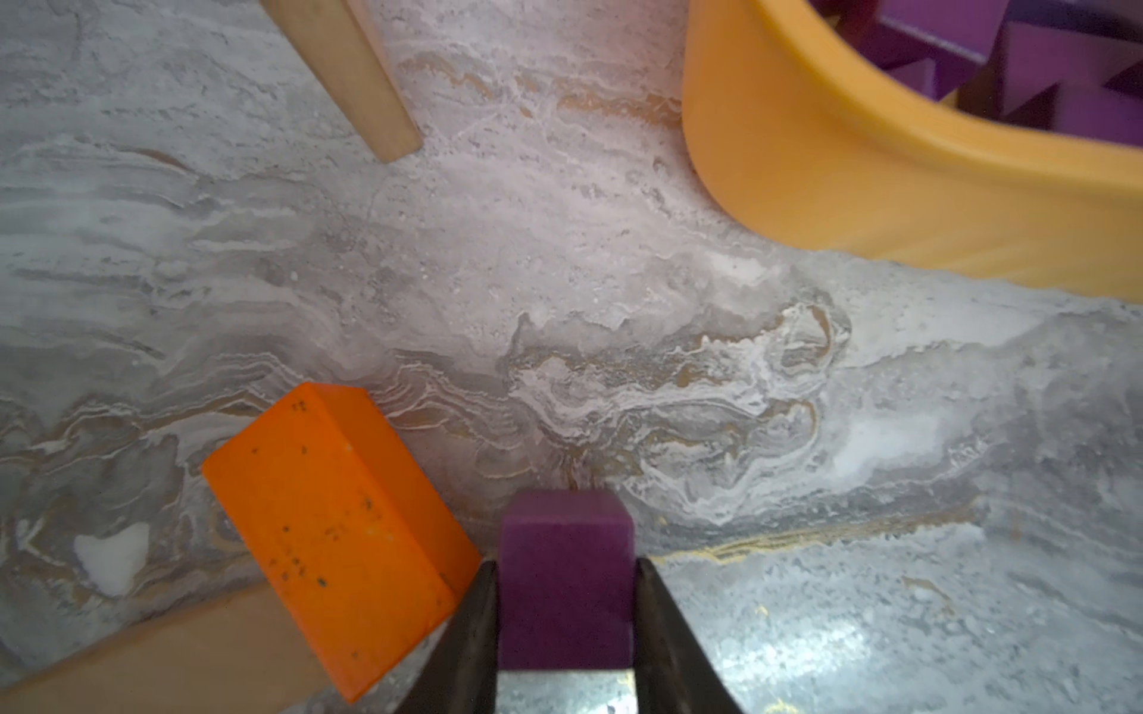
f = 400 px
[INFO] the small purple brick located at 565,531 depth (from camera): 8.7 cm.
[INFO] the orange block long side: 5.8 cm.
